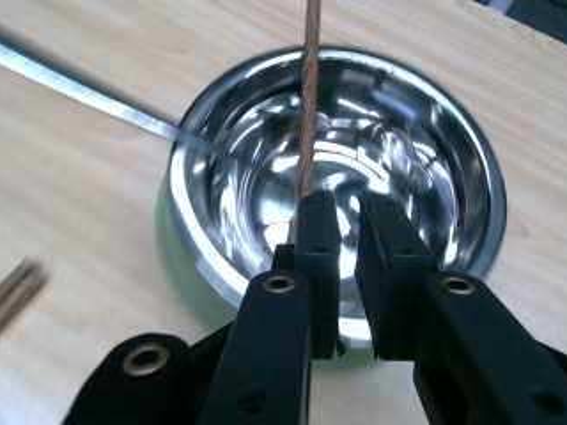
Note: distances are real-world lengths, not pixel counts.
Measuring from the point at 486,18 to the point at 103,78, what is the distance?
274mm

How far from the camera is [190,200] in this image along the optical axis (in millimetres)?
147

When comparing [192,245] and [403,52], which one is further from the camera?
[403,52]

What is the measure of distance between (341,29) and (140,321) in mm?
224

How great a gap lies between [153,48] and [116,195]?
105mm

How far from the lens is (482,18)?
0.922ft

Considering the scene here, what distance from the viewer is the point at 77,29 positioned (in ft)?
0.826

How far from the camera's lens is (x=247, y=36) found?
258 mm

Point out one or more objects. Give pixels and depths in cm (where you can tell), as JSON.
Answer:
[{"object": "flat metal strip", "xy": [55, 80], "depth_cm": 23.3}, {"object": "wooden chopstick", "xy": [309, 98]}, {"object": "steel bowl", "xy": [472, 151], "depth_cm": 16.5}]

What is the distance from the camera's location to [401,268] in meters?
0.073

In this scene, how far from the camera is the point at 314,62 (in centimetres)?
17.6

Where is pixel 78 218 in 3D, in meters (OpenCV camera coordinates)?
(-0.100, 0.003, 0.197)

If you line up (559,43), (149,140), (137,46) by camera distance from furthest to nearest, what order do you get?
(559,43)
(137,46)
(149,140)

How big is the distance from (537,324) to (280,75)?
0.579 ft

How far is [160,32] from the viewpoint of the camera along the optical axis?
0.834 ft

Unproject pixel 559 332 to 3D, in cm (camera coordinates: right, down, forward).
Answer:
(13.8, 6.0, 18.1)

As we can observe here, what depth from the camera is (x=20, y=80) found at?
0.761 ft

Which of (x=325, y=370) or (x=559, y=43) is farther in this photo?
(x=559, y=43)
